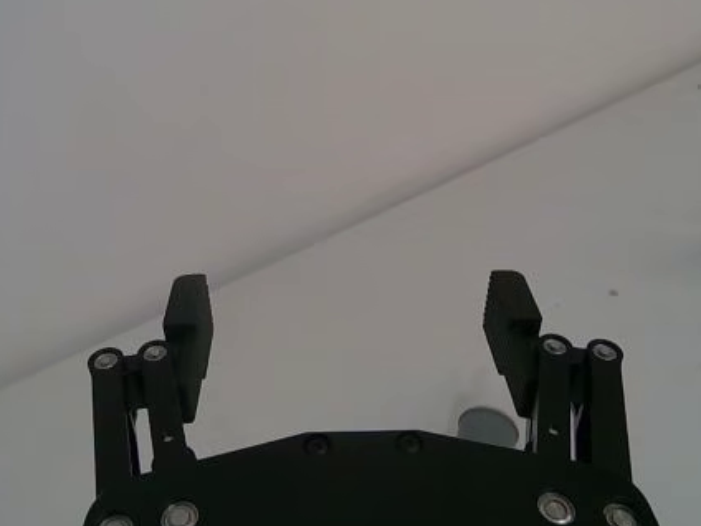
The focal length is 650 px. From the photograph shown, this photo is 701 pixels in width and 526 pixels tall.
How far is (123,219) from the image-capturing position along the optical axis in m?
0.38

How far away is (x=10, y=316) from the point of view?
37.5cm

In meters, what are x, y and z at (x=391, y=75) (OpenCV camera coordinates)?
(0.027, -0.124, 0.425)

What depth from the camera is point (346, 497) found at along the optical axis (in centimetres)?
10.8

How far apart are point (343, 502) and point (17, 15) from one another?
0.30 m

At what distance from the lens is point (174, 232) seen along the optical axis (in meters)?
0.40

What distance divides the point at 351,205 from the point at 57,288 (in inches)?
7.92

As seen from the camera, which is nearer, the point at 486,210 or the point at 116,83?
the point at 116,83

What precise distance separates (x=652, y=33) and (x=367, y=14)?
11.71 inches

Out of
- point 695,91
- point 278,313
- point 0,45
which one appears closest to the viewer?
point 0,45

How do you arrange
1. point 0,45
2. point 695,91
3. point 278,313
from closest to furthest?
point 0,45, point 278,313, point 695,91

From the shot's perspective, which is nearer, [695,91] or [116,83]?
[116,83]

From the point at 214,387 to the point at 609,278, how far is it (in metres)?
0.23

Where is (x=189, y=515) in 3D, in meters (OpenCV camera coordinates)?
(-0.026, 0.041, 0.106)

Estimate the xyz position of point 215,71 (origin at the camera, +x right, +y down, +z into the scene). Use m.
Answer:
(-0.077, -0.110, 0.364)

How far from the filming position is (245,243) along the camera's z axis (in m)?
0.44

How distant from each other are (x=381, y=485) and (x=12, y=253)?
0.32 metres

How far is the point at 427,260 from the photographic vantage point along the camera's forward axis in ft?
1.39

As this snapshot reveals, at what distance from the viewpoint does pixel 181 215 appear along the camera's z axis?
399 millimetres

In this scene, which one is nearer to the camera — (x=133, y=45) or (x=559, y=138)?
(x=133, y=45)

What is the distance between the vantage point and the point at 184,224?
40.3 centimetres

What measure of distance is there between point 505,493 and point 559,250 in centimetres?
31.1

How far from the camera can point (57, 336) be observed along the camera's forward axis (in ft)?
1.30
